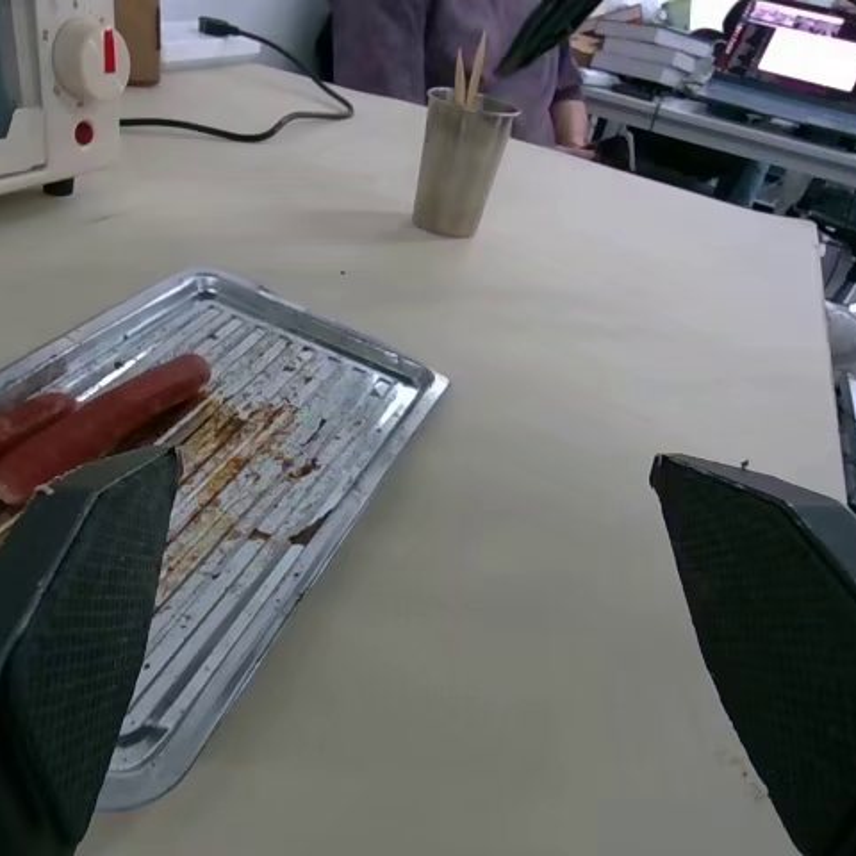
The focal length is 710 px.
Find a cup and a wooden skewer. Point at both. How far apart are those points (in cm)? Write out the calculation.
Cup: at (466, 141), depth ≈ 46.0 cm
Wooden skewer: at (473, 93), depth ≈ 45.4 cm
Difference in the image plane ≈ 3.0 cm
Depth difference = 46.0 - 45.4 = 0.6 cm
Total distance = √(difference in the image plane² + depth difference²) = √(3.0² + 0.6²) = 3.1 cm
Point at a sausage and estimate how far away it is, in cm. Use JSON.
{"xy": [81, 437], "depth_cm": 23.0}
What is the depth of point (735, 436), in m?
0.335
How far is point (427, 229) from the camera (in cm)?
49.0
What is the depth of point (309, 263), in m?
0.412
